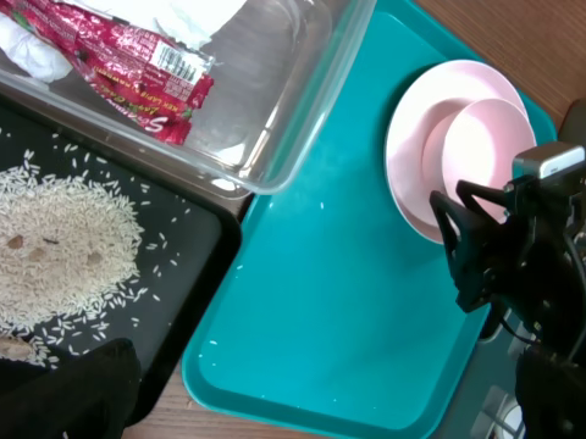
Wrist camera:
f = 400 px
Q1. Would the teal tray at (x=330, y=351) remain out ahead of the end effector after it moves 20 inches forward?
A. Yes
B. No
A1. B

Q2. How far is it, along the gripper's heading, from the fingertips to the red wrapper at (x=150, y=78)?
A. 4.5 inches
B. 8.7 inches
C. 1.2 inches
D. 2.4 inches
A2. B

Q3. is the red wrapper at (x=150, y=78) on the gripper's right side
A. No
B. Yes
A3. A

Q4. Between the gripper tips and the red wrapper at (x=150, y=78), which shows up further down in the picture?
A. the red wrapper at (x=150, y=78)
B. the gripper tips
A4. B

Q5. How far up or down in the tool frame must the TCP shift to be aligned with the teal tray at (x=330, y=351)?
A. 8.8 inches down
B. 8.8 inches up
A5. A

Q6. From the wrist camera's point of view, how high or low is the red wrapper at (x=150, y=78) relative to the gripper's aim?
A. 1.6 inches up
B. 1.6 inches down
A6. A

